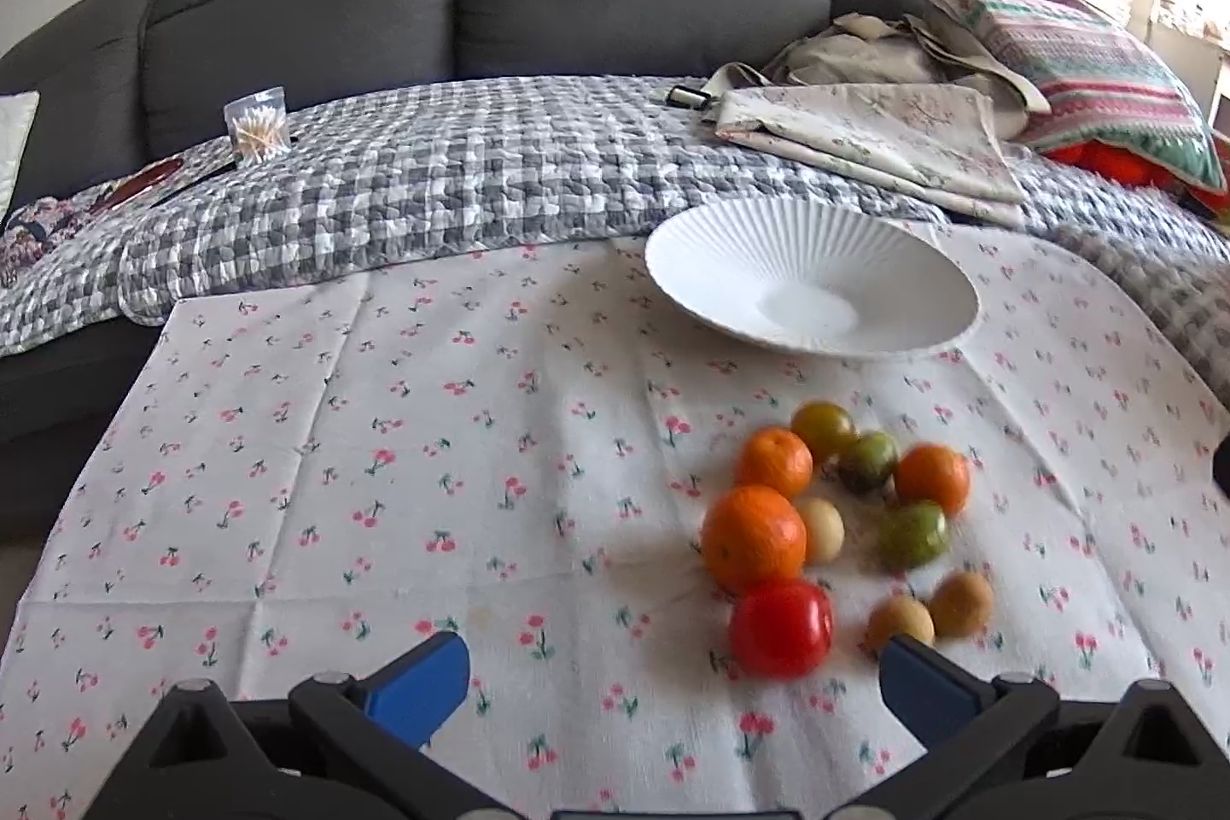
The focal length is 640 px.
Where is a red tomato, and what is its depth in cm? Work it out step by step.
Pixel: (779, 629)
Edges: (728, 638), (833, 623)
Size in pixels = √((833 - 728)² + (638 - 623)²) = 106 px
Actual size ≈ 3.8 cm
Distance from the camera = focal length × actual size / size in pixels = 640 × 3.8 / 106 = 22.9 cm
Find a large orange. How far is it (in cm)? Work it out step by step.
Pixel: (754, 536)
Edges: (701, 554), (801, 518)
Size in pixels = √((801 - 701)² + (554 - 518)²) = 106 px
Actual size ≈ 4.1 cm
Distance from the camera = focal length × actual size / size in pixels = 640 × 4.1 / 106 = 24.8 cm
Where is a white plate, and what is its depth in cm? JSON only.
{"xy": [709, 257], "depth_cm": 41.1}
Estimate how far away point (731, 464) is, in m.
0.31
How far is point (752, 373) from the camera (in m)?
0.36
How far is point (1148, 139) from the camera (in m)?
0.54
